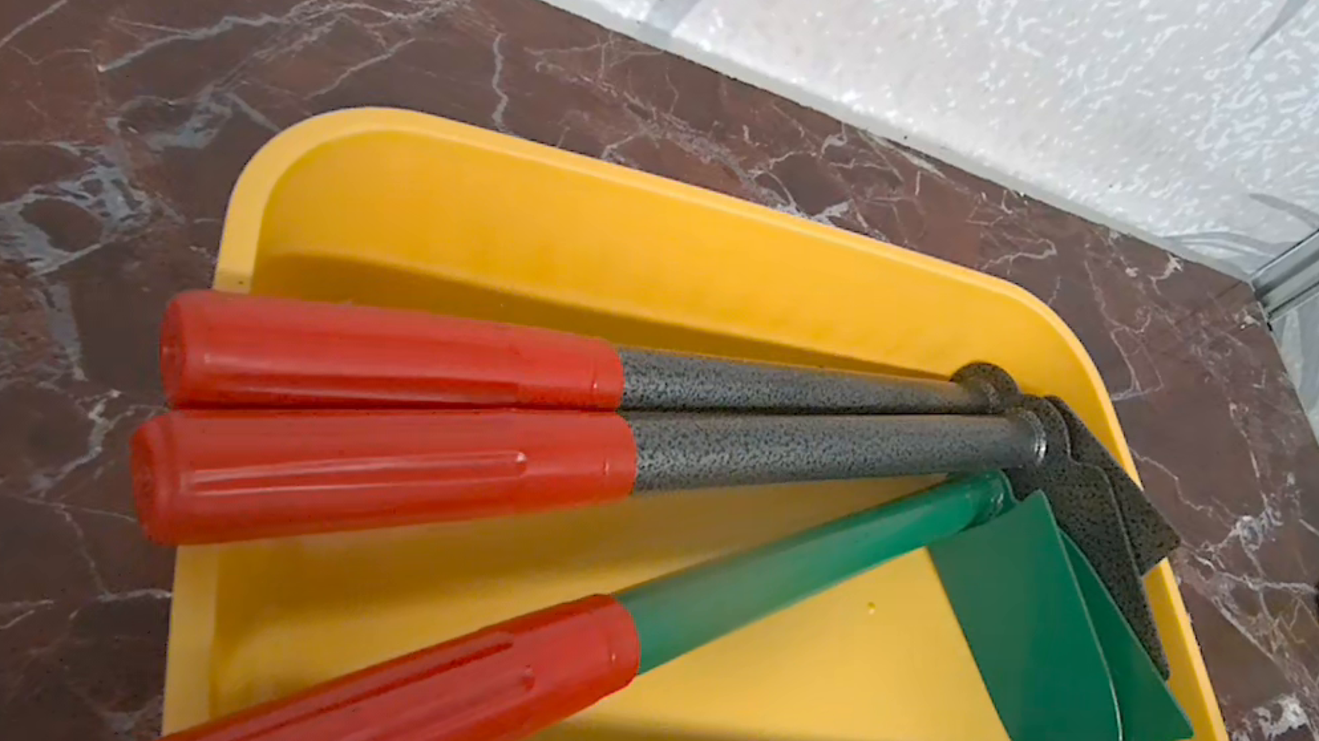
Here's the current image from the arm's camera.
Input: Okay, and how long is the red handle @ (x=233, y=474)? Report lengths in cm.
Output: Maybe 11.3 cm.
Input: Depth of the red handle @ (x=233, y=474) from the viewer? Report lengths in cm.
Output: Estimated at 17.9 cm.
